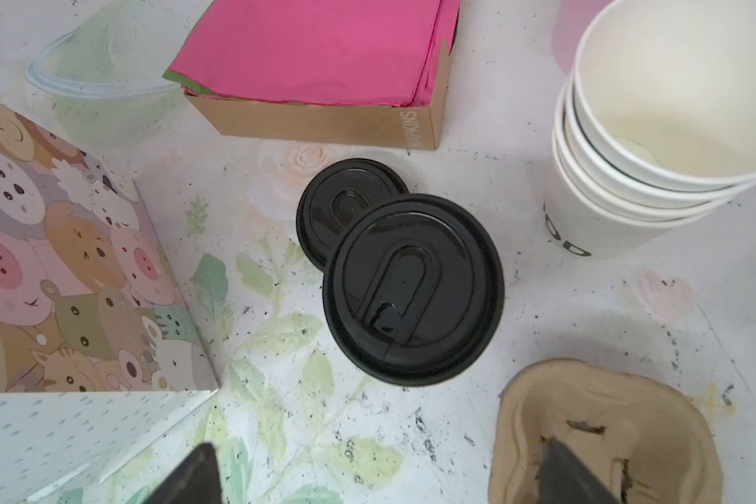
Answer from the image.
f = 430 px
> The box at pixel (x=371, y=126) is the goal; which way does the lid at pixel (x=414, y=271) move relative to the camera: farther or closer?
farther
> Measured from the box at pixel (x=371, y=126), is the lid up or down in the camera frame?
down
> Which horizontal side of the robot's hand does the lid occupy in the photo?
right
